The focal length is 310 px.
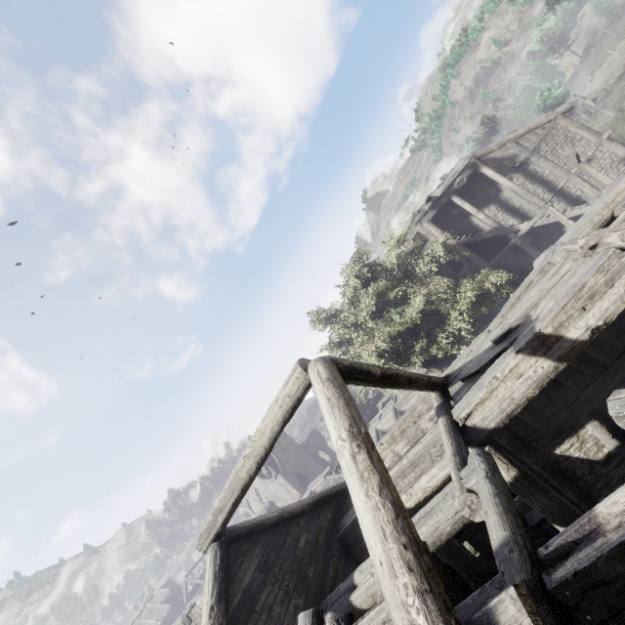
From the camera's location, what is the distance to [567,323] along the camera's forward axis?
5.88m

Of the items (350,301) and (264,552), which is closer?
(264,552)

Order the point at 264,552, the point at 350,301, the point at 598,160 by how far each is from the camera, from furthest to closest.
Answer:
the point at 598,160 > the point at 350,301 > the point at 264,552

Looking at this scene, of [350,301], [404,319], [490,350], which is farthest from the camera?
[350,301]

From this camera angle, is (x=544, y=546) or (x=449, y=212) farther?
(x=449, y=212)

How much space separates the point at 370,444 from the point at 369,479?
466 millimetres

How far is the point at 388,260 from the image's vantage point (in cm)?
1680

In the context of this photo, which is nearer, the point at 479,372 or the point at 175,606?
the point at 479,372

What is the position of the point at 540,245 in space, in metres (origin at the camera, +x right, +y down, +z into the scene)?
(15.24, -4.47, 20.89)

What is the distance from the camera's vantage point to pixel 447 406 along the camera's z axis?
7.65 m

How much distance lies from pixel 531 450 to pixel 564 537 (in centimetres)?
716

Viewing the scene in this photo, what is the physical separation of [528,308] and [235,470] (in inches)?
286

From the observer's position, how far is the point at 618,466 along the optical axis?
8.34 meters

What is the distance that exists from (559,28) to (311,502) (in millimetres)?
117536

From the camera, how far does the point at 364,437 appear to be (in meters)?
3.64

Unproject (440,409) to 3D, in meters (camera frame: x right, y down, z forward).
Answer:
(3.10, 2.35, 7.55)

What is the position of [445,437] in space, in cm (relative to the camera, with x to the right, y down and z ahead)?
(274, 256, 641)

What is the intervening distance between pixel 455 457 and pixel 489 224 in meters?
18.6

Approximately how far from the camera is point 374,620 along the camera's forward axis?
2.90m

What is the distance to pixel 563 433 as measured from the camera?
8555 mm

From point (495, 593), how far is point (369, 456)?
1.79m

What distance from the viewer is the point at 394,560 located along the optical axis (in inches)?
99.9

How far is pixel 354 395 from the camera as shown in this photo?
30.2 metres
